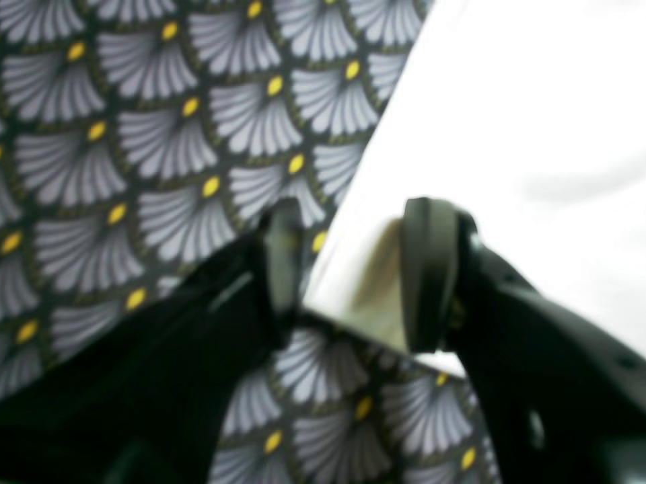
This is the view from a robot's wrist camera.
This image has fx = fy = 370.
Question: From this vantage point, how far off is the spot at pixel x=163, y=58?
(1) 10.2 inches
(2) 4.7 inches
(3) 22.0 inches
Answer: 2

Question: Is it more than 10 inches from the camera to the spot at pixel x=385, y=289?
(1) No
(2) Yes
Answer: 1

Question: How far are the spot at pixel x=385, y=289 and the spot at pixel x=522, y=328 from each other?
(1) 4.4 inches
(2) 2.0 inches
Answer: 2

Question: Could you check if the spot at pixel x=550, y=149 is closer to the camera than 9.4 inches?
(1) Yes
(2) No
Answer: 1

